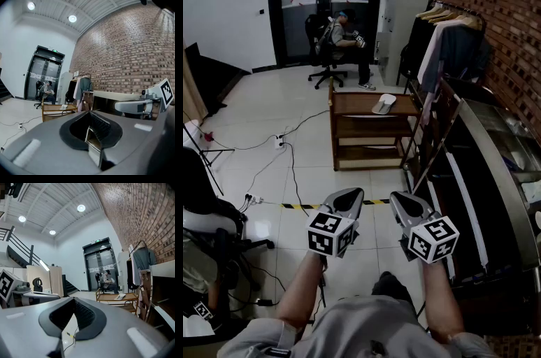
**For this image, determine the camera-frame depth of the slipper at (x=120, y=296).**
Depth: 86 cm.

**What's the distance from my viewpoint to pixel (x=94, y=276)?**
392 cm from the camera.

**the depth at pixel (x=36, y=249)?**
Depth: 306 cm.

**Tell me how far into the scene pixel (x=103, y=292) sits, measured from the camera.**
I'd estimate 269 cm.

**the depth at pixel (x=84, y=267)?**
Depth: 398 cm.

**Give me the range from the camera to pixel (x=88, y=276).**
Depth: 396 cm.

